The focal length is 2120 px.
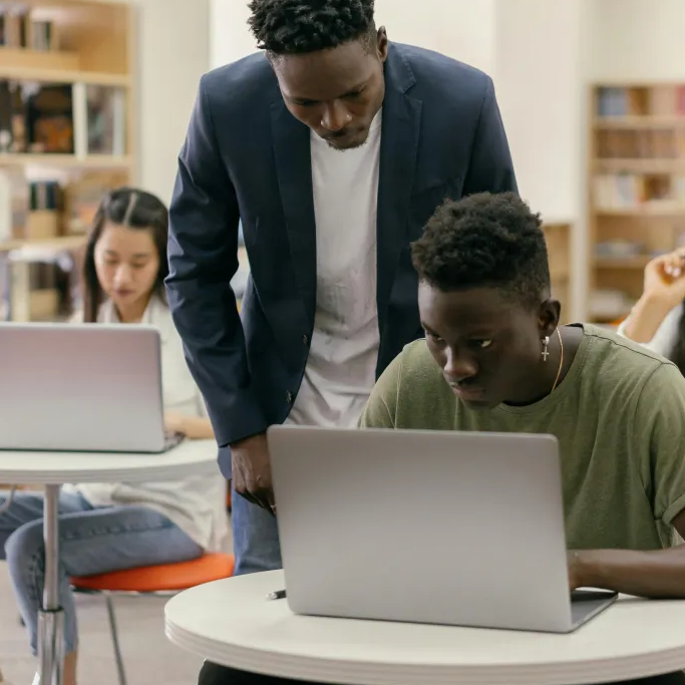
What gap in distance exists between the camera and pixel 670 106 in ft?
49.3

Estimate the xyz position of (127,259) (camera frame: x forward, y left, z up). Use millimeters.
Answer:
(5002, 508, 197)

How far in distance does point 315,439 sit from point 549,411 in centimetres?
51

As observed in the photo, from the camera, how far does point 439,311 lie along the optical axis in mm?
2419

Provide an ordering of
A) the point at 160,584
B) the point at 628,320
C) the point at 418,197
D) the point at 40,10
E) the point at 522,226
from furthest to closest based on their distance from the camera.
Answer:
the point at 40,10 → the point at 628,320 → the point at 160,584 → the point at 418,197 → the point at 522,226

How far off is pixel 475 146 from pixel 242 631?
1305 millimetres

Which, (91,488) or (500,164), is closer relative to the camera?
(500,164)

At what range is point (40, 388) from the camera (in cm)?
405

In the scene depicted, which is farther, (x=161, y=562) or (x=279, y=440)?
(x=161, y=562)

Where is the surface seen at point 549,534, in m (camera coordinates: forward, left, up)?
(2.06, -0.20, -0.19)

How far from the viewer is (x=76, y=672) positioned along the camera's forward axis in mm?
5216

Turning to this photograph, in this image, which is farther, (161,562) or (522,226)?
(161,562)

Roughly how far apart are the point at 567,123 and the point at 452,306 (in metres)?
12.2

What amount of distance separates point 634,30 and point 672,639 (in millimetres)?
13356

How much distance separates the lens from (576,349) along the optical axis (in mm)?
2633

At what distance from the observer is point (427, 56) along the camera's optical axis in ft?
11.0

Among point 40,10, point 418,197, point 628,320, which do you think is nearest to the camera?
point 418,197

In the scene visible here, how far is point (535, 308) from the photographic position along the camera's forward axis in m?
2.50

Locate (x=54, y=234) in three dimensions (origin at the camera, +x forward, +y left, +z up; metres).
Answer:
(8.25, 1.12, 0.42)

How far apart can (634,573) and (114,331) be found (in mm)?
1799

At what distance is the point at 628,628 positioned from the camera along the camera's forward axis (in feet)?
7.16

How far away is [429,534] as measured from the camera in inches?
84.3

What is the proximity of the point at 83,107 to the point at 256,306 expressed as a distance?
480 centimetres
